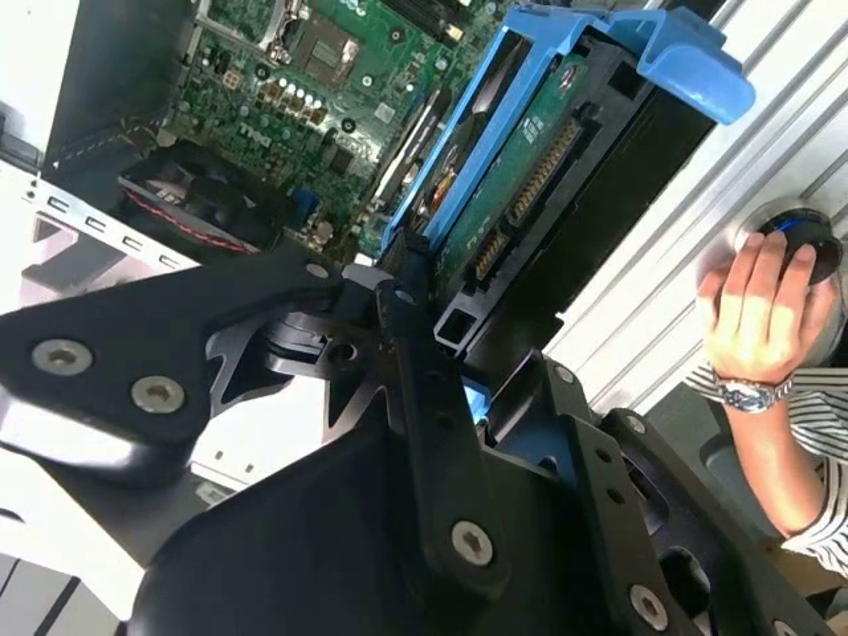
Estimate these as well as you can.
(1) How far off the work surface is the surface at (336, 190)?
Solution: Its height is 0.021 m.
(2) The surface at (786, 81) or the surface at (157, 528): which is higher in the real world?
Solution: It's the surface at (157, 528).
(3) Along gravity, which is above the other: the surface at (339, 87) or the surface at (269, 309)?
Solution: The surface at (269, 309) is higher.
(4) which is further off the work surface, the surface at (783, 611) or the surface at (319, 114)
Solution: The surface at (783, 611) is higher.
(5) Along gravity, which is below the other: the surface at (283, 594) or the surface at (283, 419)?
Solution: It's the surface at (283, 419).
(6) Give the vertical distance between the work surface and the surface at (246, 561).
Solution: Its height is 0.416 m.
